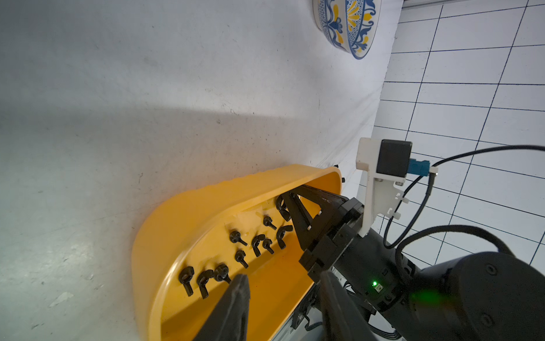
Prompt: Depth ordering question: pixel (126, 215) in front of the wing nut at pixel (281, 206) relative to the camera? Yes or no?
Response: Yes

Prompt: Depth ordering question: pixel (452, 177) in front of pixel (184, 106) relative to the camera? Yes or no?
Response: No

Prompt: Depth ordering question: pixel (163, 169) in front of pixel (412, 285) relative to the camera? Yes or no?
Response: Yes

